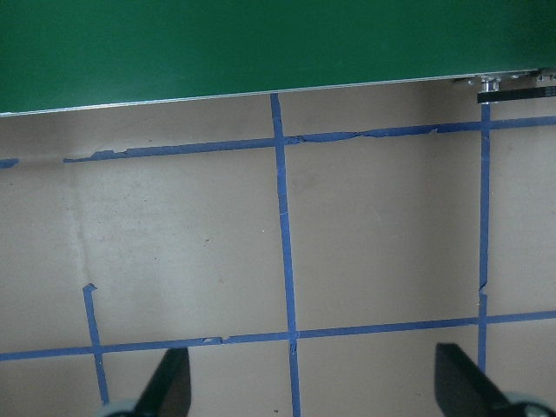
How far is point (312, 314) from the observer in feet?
1.652

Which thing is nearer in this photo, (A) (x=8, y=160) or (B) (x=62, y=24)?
(B) (x=62, y=24)

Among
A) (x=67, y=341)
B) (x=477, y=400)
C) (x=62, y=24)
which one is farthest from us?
(x=67, y=341)

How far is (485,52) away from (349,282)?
289 millimetres

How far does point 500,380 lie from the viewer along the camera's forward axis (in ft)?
1.714

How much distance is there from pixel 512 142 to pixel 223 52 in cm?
34.4

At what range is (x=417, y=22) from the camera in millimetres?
380

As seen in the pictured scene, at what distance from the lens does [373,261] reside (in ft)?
1.616

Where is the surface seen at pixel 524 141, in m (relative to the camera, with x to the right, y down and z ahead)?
(0.284, -0.078, 0.470)

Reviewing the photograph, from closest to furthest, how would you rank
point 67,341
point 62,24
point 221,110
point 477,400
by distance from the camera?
point 477,400
point 62,24
point 221,110
point 67,341

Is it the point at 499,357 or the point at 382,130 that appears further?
the point at 499,357

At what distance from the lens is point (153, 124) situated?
46.2 centimetres

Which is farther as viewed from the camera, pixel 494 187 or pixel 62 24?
pixel 494 187

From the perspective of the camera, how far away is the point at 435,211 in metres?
0.483

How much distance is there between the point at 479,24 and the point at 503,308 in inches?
13.33

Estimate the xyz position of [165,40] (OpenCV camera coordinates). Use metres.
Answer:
(-0.110, -0.158, 0.379)

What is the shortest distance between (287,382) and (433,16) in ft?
1.481

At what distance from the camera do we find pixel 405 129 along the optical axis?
466 mm

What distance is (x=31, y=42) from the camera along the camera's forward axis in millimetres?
379

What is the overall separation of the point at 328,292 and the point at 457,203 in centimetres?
18.8

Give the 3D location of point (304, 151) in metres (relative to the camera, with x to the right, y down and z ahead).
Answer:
(0.027, -0.066, 0.469)

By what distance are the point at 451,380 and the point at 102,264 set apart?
1.478ft

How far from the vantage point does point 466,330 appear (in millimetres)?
510
